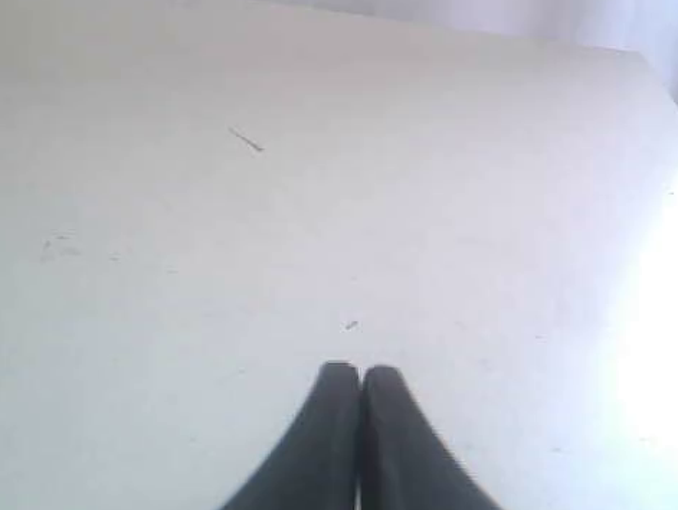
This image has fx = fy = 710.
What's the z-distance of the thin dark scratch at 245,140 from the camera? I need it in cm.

46.3 cm

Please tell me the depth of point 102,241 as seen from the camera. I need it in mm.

376 mm

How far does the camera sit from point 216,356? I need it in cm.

32.0 cm

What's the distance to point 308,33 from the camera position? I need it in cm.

60.6 cm

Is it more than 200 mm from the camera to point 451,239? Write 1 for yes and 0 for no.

1

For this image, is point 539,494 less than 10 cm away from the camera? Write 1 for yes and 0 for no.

0

